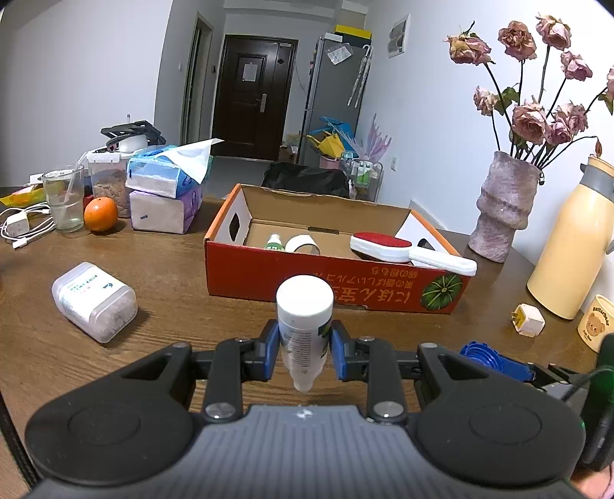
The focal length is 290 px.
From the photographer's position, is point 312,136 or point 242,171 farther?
point 242,171

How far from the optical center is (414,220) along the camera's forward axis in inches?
19.73

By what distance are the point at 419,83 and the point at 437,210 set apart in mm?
872

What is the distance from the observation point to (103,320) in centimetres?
21.2

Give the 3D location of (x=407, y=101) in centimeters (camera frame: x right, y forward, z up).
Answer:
(68.1, 163.8, 103.7)

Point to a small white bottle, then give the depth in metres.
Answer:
(304,326), 0.117 metres

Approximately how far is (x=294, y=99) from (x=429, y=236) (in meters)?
4.446

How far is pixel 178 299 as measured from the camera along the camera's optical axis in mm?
302

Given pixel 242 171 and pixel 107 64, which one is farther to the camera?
pixel 242 171

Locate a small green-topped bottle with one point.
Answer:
(273, 242)

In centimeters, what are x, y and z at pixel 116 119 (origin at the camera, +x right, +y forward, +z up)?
(-179.0, 205.8, 129.2)

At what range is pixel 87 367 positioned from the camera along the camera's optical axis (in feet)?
0.627

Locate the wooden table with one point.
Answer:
(172, 284)

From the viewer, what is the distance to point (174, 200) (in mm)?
406

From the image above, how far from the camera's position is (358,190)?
205.2 centimetres

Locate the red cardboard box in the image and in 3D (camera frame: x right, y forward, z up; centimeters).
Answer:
(256,274), at (-5.3, 30.5, -1.9)

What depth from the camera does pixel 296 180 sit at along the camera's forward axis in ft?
5.052

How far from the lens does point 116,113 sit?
202.6 cm

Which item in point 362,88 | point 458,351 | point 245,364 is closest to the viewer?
point 245,364

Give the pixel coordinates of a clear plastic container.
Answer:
[94, 301]

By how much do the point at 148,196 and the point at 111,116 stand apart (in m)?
2.598

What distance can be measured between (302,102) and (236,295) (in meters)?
4.580
